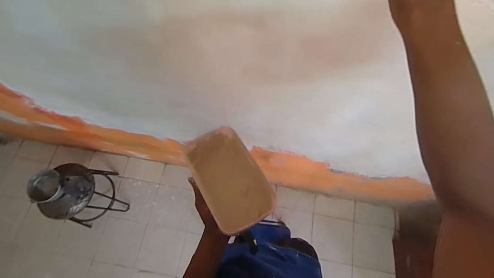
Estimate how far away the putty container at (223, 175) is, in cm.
47.7
